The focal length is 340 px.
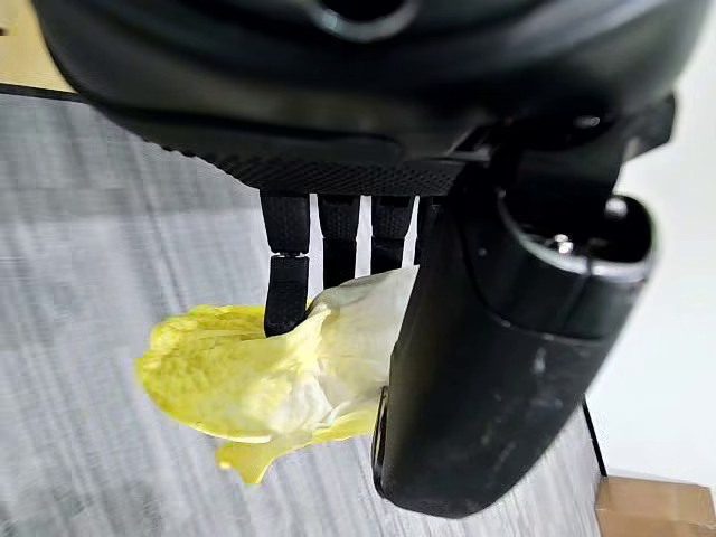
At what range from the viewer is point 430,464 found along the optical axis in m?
0.071

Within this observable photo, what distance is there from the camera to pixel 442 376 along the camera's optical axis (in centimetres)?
6.1

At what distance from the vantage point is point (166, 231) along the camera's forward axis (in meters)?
0.678

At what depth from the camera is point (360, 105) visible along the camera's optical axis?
5.2 centimetres

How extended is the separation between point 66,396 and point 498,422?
0.695 m

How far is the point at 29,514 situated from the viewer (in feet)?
1.519

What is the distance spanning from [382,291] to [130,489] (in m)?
0.673

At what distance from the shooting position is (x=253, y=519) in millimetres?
687

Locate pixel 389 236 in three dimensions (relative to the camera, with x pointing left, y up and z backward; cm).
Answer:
(-0.6, 2.0, -14.4)

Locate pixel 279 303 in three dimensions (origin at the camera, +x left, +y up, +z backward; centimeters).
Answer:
(3.8, -0.8, -13.4)

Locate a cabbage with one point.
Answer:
[267, 376]

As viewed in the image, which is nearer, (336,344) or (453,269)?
(453,269)

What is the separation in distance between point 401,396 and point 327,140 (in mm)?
53

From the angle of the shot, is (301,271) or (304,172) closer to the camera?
(304,172)

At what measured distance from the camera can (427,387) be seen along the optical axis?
64 mm

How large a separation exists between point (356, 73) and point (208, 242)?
781mm

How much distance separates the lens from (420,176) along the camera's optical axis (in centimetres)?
7.6

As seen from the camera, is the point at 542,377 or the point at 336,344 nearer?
the point at 542,377
